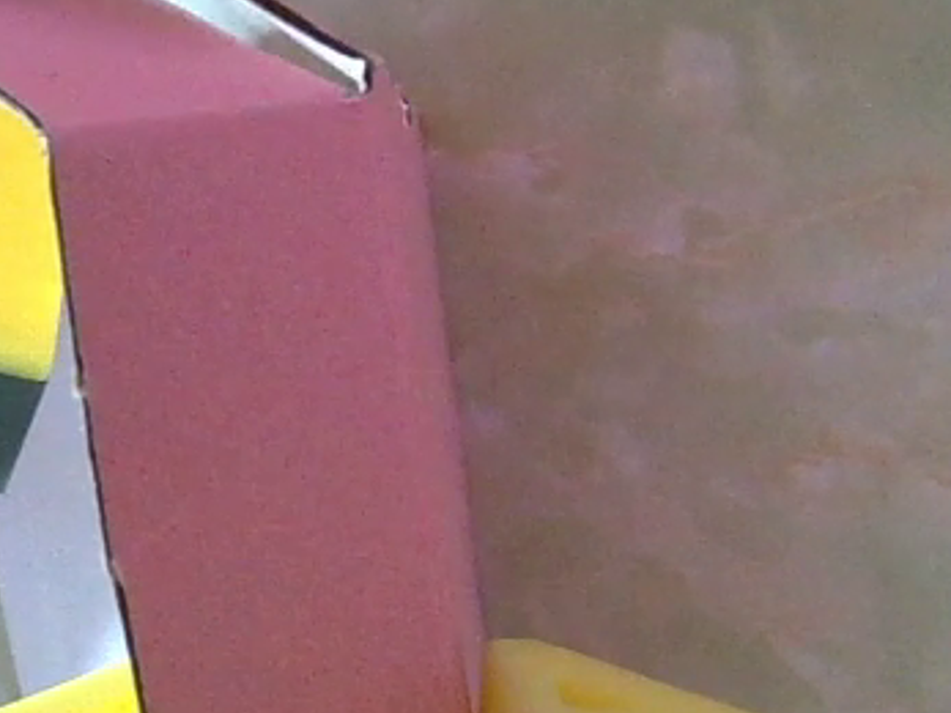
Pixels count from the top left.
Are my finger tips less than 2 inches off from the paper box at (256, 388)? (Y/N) Y
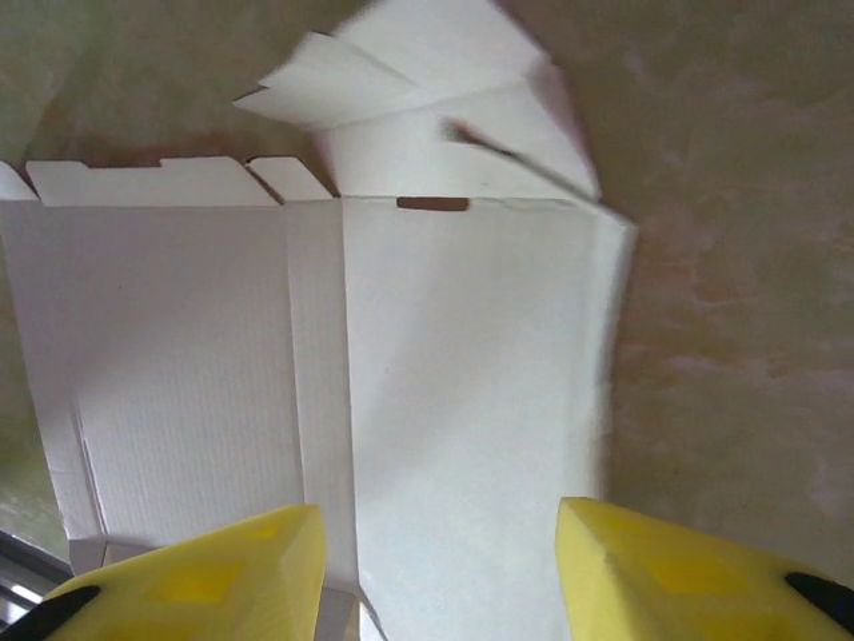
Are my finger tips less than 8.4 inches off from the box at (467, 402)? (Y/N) Y
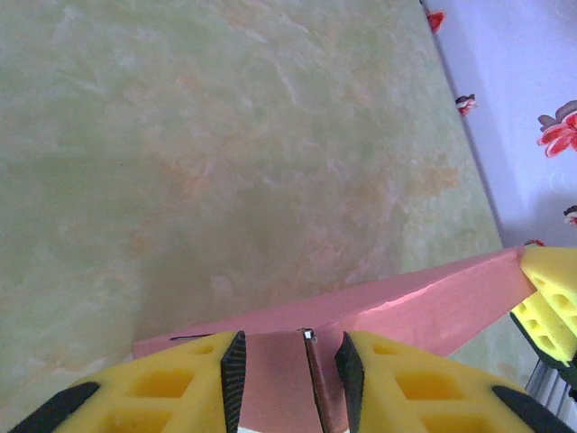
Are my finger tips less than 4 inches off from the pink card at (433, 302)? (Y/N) Y
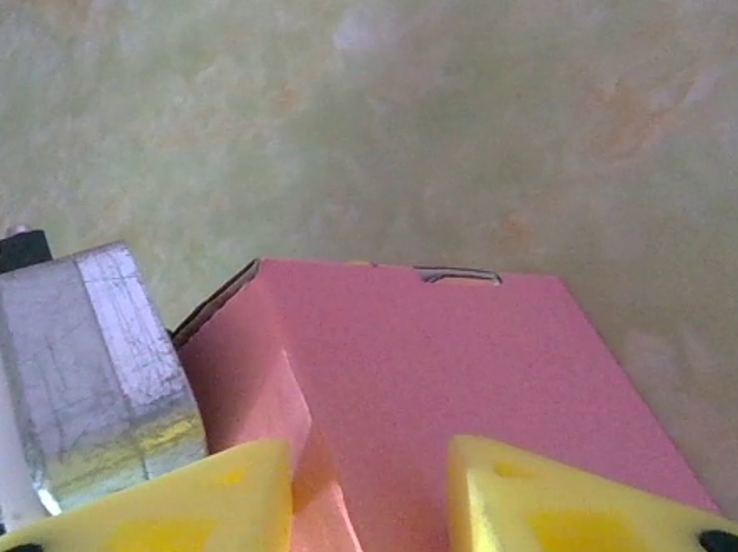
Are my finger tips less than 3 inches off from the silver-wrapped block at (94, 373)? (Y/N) Y
